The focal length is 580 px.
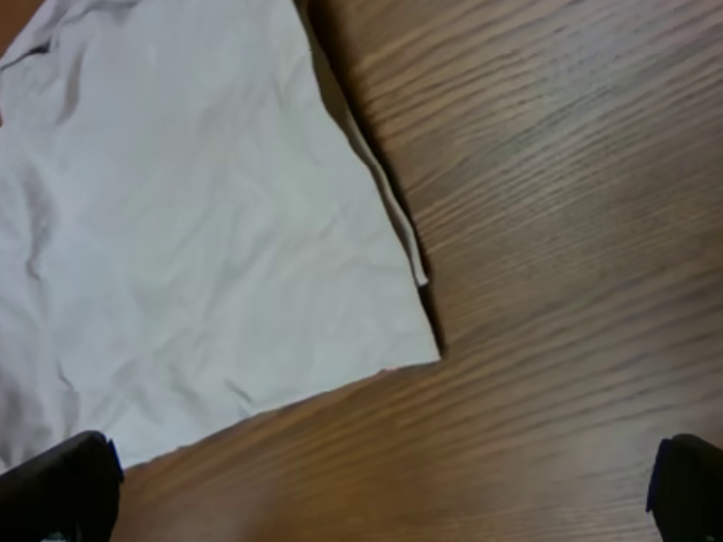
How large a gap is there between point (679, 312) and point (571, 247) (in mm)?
60

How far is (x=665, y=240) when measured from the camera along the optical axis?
269 millimetres

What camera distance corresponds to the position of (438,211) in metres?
0.319

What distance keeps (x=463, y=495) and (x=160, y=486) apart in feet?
0.945

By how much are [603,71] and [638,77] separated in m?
0.016

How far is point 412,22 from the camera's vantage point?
0.296 meters

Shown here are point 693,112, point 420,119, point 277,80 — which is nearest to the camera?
point 693,112

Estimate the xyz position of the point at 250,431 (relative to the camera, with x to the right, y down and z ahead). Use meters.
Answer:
(-0.084, 0.122, 0.443)

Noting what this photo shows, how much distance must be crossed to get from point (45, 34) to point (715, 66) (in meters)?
0.435

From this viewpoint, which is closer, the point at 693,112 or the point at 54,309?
the point at 693,112

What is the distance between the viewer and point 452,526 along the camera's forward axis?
0.380m

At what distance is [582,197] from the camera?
28.1 cm

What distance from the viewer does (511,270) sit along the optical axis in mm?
309

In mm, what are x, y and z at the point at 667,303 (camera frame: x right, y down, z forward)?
(151, 16, 277)

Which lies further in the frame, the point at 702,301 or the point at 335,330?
the point at 335,330

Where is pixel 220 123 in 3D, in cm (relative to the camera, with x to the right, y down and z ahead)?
(-9.0, -9.5, 37.1)

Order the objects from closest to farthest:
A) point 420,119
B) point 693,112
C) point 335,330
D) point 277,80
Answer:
point 693,112
point 420,119
point 277,80
point 335,330

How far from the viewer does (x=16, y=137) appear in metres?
0.463

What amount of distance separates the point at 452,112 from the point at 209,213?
18.6 centimetres

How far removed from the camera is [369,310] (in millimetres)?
360

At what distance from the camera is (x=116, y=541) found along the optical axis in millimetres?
578

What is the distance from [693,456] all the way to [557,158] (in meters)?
0.222

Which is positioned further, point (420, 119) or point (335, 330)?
point (335, 330)
